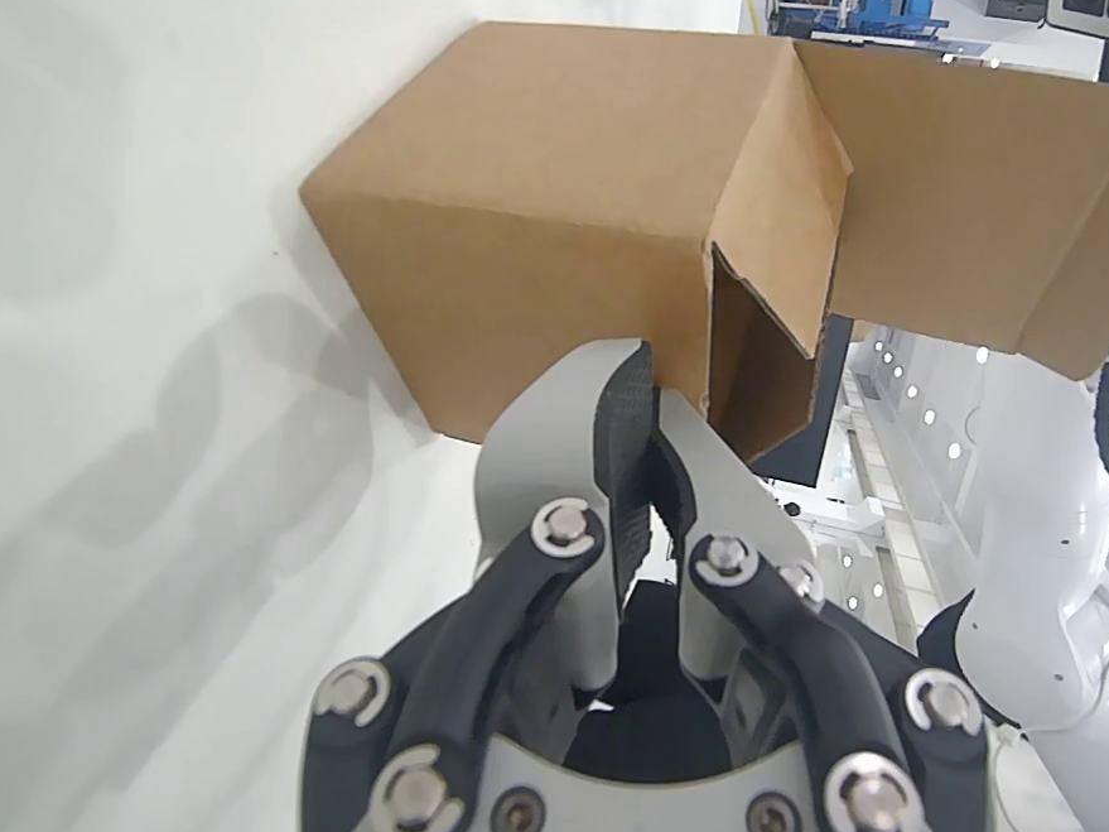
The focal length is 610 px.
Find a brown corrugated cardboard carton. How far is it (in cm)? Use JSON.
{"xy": [554, 188], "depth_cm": 11.1}
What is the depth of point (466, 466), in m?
0.20
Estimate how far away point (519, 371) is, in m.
0.14
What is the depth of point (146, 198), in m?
0.09
